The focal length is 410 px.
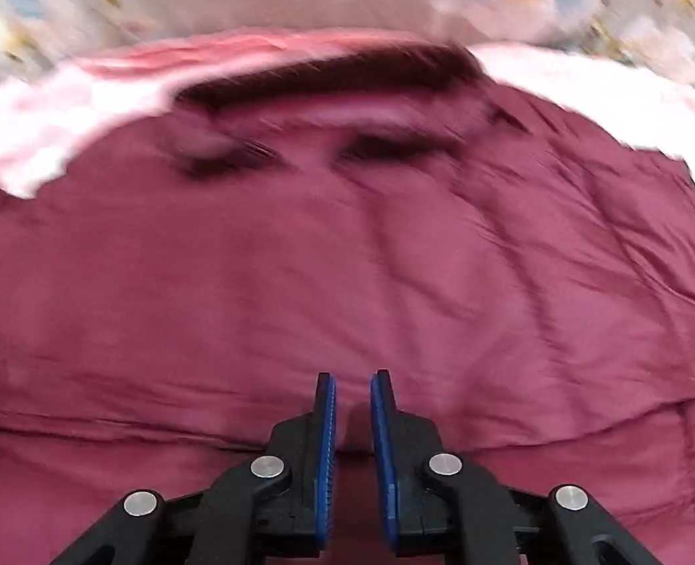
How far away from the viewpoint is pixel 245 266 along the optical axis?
19.7 cm

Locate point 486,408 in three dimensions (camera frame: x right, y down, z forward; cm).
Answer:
(4.9, 4.5, 13.5)

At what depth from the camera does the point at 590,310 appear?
0.511 ft

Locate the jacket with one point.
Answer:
(347, 270)

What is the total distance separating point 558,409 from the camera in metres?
0.130

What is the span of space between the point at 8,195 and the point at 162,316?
25.6 cm

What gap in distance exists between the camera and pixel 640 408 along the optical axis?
0.124 metres

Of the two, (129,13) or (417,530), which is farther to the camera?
(129,13)

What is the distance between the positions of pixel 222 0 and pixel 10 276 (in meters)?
0.361

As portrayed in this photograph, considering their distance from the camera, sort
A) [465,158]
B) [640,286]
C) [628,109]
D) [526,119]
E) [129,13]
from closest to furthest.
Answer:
[640,286]
[465,158]
[526,119]
[628,109]
[129,13]

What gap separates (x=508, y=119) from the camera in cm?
24.9

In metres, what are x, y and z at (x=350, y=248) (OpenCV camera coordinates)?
(0.001, -0.016, 0.194)

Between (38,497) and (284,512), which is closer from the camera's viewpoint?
(284,512)

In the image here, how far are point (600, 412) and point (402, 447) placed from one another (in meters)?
0.092

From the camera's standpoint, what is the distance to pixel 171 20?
0.388 m

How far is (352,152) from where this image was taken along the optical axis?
0.790 ft

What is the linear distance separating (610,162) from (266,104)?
24.6 cm

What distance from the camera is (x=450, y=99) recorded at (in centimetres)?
24.9
